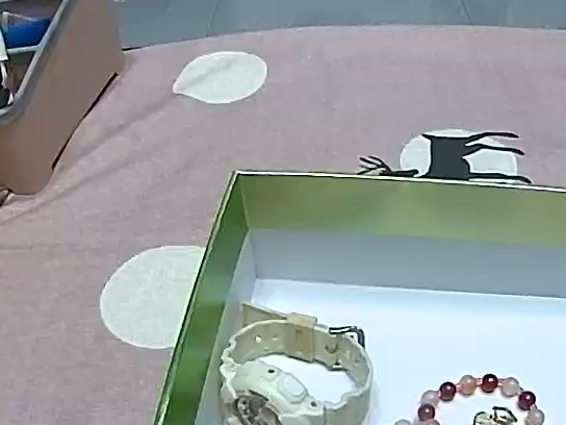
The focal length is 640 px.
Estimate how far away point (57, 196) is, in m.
0.379
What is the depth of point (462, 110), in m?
0.422
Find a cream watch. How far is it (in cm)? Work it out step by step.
Location: (269, 404)
Opposite edges: (220, 372), (368, 400)
Apparent span = √((368 - 220)² + (400 - 372)²) = 151 px
Actual span ≈ 6.0 cm
Distance = focal length · actual span / apparent span = 640 · 6.0 / 151 = 25.4 cm
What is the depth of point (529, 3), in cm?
144.4
